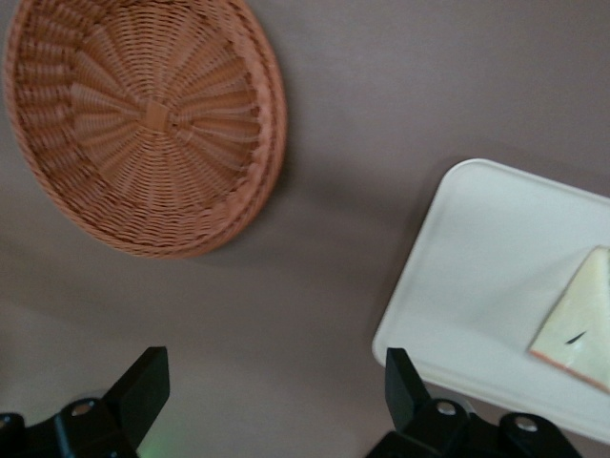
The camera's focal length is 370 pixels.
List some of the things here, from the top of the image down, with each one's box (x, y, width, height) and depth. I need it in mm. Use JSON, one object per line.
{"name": "brown wicker basket", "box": [5, 0, 281, 258], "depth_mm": 401}
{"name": "white plastic tray", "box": [373, 159, 237, 285], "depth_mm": 394}

